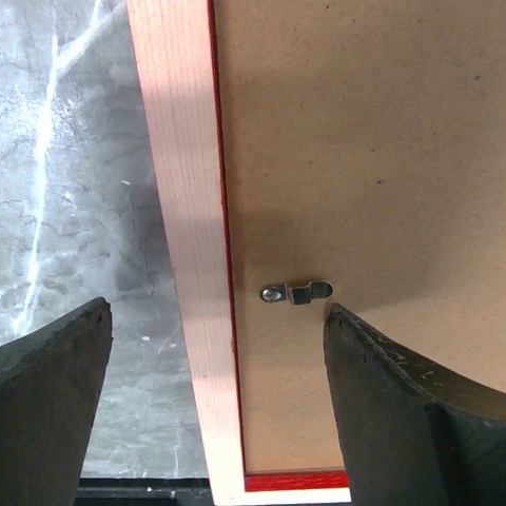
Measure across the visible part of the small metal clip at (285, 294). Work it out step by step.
Actual size ≈ 2.3 cm
Edges: (259, 296), (332, 291)
Size in the image = √((332 − 259)² + (296 − 291)²) = 73 px
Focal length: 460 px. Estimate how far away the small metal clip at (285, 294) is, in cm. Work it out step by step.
Depth = focal length × actual size ÷ size in the image = 460 × 2.3 ÷ 73 = 14.5 cm
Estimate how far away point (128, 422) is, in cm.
21.3
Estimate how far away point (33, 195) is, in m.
0.13
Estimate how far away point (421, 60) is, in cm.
10.3
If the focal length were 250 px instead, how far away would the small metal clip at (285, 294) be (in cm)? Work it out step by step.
Depth = focal length × actual size ÷ size in the image = 250 × 2.3 ÷ 73 = 7.9 cm
